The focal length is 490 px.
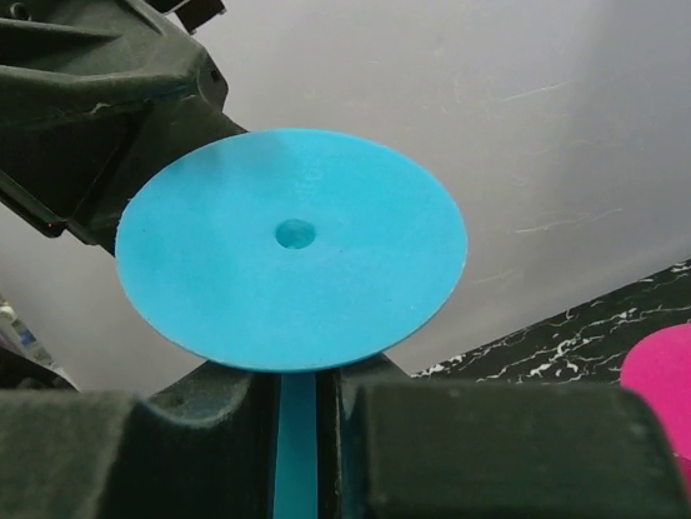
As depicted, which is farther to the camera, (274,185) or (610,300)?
(610,300)

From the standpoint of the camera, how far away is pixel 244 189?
11.1 centimetres

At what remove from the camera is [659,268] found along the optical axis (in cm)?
74.2

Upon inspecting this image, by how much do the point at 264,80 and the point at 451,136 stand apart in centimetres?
23.4

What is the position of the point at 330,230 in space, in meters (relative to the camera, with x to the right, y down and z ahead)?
(-0.003, -0.006, 0.105)

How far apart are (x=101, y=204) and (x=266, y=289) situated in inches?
4.00

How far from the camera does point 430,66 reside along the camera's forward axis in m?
0.56

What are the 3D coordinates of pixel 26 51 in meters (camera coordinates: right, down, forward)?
(-0.086, -0.056, 0.127)

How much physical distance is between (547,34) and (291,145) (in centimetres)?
56.1

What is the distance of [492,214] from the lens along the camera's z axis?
0.67 meters

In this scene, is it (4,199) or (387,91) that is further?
(387,91)

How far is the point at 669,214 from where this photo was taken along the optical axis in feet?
2.39

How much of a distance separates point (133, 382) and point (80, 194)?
0.59 metres

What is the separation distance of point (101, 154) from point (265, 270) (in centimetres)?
10.4

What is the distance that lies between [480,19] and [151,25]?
0.51m

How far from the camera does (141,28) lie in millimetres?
124

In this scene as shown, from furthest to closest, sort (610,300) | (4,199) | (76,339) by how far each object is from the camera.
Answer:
(610,300) → (76,339) → (4,199)

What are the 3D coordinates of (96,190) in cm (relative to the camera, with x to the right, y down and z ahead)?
(-8.5, -2.4, 16.5)

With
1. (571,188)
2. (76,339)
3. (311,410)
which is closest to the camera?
(311,410)

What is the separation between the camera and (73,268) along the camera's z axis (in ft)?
1.91

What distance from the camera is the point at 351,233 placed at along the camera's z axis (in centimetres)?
10.5

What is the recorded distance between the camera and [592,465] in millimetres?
31

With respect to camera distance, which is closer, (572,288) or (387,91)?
(387,91)
